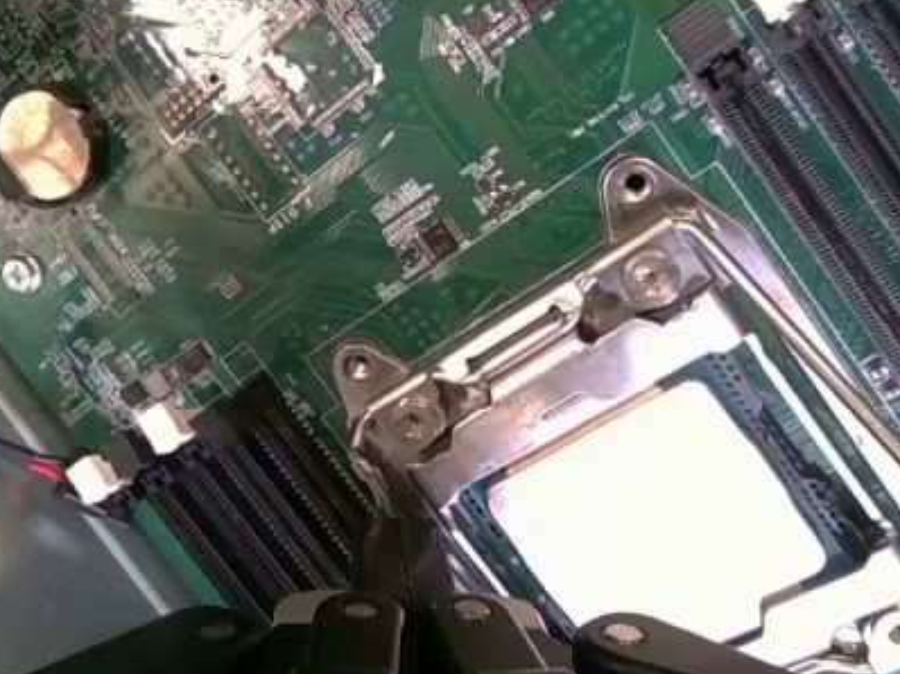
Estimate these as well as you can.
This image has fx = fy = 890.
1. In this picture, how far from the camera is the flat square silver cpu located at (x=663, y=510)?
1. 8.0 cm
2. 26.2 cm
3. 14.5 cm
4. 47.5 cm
3
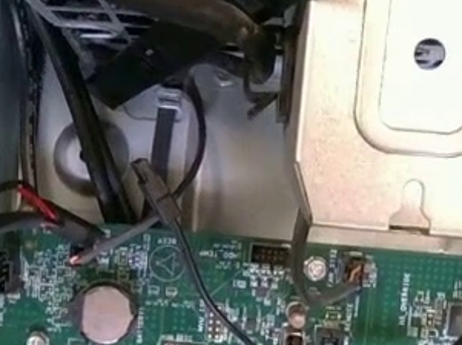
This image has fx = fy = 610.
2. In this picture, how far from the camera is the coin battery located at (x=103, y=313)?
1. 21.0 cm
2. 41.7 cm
1
